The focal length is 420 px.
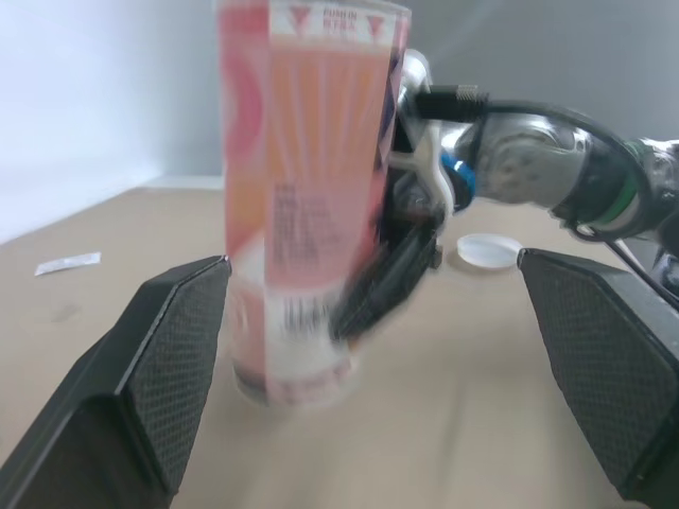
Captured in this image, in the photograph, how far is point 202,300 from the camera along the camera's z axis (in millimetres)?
82

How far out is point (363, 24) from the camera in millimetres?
143

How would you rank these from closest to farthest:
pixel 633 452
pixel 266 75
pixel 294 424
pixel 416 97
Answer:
pixel 633 452
pixel 266 75
pixel 416 97
pixel 294 424

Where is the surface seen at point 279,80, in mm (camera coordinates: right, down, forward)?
(-22, -60, 144)

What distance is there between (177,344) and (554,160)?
0.27 metres

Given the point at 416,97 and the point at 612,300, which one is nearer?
the point at 612,300

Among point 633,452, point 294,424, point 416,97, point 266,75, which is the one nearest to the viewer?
point 633,452

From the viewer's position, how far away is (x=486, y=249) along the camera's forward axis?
0.48 meters

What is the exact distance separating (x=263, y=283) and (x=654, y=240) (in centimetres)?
28.6

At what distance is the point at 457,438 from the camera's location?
0.792 feet

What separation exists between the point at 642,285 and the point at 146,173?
87.6cm

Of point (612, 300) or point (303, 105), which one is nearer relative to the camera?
point (612, 300)

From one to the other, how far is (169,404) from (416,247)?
0.15 meters

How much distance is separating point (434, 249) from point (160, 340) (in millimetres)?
174

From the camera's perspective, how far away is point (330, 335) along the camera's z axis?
191 mm

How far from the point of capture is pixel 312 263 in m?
0.17

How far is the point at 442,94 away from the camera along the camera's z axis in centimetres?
19.5

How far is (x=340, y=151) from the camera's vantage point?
16.2cm

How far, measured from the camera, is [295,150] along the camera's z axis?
15.7cm

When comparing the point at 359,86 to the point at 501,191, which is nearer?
the point at 359,86

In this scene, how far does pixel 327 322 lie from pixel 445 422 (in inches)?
4.70

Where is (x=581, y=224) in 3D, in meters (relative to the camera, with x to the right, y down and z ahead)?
(0.172, -0.021, 0.296)

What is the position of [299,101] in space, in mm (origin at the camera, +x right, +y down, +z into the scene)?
(-15, -54, 149)
